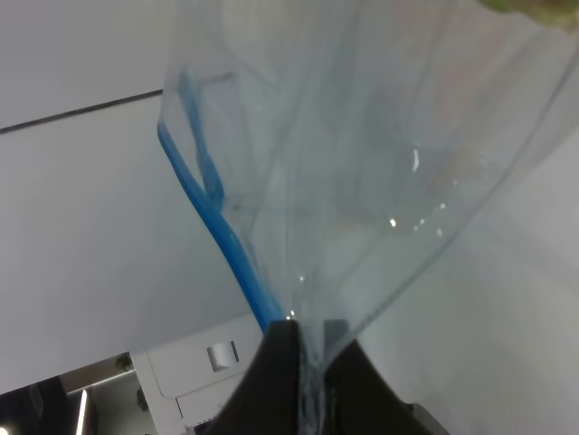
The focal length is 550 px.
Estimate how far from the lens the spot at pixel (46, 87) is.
59.1 cm
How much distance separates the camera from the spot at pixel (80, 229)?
68.7 cm
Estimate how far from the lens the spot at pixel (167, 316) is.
80.0 cm
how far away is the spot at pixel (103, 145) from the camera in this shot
64.2 cm
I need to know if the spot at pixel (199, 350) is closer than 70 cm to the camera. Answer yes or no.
no
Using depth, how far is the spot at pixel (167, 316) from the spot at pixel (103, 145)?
27.9 cm
